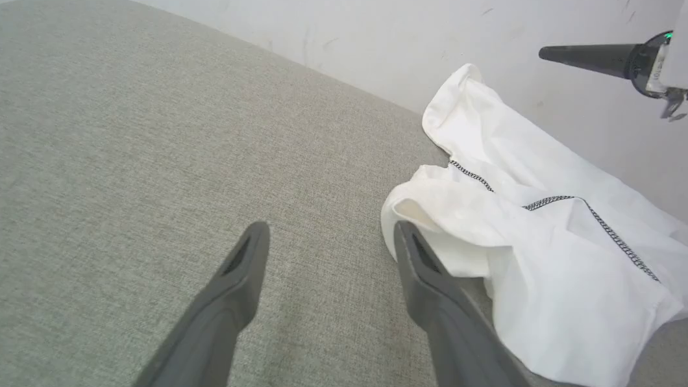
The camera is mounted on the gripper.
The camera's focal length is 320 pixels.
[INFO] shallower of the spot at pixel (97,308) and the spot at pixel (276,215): The spot at pixel (97,308)
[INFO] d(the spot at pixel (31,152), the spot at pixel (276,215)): 136 mm
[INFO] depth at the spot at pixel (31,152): 164 mm
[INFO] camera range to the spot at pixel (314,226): 187 mm
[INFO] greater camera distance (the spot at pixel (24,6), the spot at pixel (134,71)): The spot at pixel (24,6)
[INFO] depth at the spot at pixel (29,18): 266 mm
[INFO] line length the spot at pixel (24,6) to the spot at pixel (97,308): 344 mm
